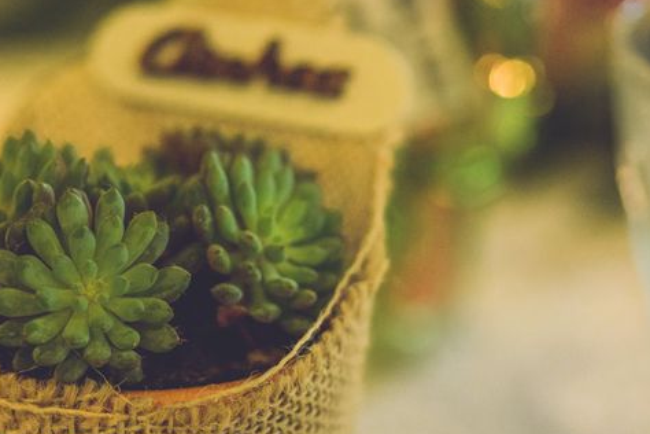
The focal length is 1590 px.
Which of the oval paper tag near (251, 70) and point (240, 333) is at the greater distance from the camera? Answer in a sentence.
Of the oval paper tag near (251, 70) and point (240, 333), the one with the larger depth is the oval paper tag near (251, 70).
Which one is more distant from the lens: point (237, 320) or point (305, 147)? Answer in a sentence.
Looking at point (237, 320) and point (305, 147), the one further back is point (305, 147).
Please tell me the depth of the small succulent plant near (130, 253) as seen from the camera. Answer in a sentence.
From the viewpoint of this photo, the small succulent plant near (130, 253) is 0.233m away.
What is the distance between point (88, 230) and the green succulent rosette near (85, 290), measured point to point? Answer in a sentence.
A string stretched from point (88, 230) to the green succulent rosette near (85, 290) would measure 0.009m.
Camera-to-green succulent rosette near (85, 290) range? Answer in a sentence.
The range from the camera to the green succulent rosette near (85, 290) is 0.231m.
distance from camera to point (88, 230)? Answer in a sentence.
The camera sees point (88, 230) at a depth of 0.230m.
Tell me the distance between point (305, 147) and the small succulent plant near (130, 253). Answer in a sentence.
The Euclidean distance from point (305, 147) to the small succulent plant near (130, 253) measures 0.066m.
